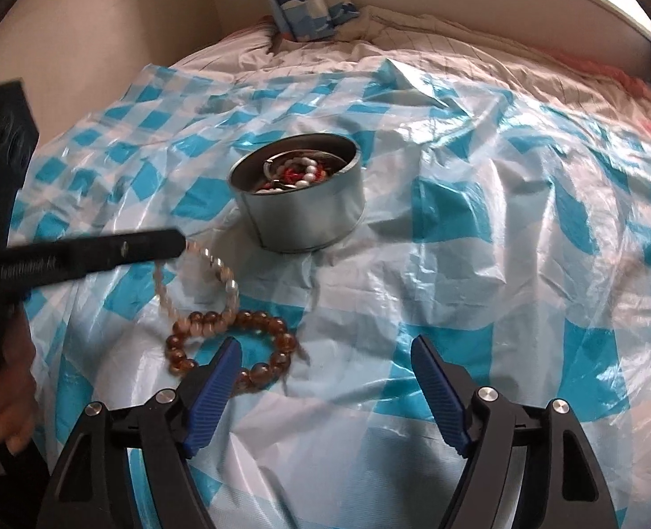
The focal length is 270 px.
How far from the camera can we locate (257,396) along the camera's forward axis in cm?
12.5

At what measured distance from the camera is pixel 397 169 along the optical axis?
0.730 ft

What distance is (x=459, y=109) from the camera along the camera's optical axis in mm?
304

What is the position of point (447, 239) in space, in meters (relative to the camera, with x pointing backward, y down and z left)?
(-0.158, -0.016, -0.076)

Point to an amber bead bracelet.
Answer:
[254,337]

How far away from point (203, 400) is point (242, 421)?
0.158 feet

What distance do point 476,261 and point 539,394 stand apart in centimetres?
8.6

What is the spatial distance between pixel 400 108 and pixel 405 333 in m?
0.316

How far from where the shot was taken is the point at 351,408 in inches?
4.45

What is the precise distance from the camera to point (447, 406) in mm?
72

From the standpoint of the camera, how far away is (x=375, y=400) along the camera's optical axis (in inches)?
4.54

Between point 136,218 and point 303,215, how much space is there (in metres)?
0.192

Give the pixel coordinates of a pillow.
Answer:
(307, 3)

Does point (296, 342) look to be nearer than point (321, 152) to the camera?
Yes

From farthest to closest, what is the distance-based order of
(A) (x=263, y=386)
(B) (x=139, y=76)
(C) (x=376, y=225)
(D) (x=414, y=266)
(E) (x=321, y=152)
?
(B) (x=139, y=76) > (E) (x=321, y=152) > (C) (x=376, y=225) > (D) (x=414, y=266) > (A) (x=263, y=386)

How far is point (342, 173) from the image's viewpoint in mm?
162

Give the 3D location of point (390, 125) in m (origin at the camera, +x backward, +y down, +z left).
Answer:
(-0.278, -0.159, -0.074)

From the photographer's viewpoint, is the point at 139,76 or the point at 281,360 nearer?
the point at 281,360

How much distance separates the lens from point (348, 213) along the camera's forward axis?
185mm
